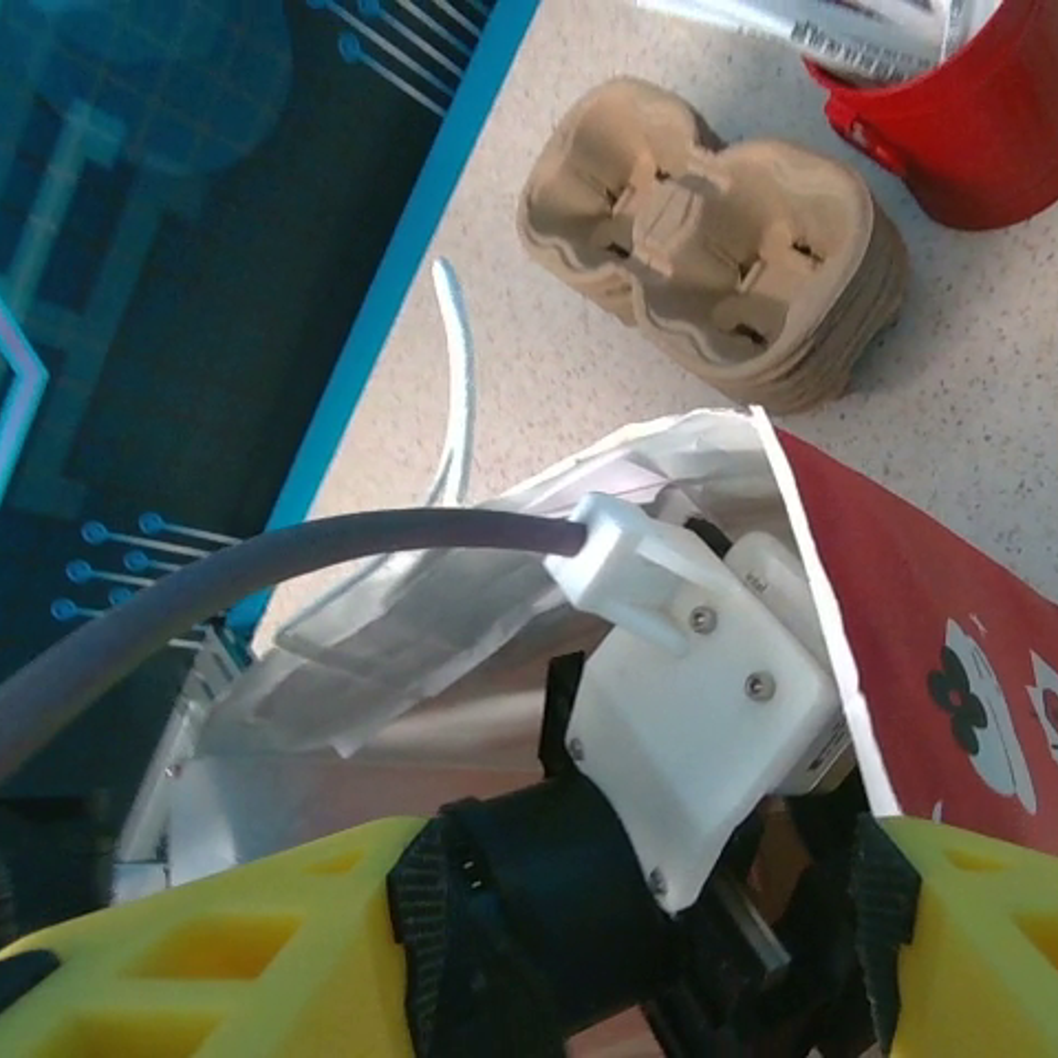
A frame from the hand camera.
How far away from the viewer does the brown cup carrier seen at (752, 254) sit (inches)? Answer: 16.7
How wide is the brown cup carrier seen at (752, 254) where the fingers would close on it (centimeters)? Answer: 10.3
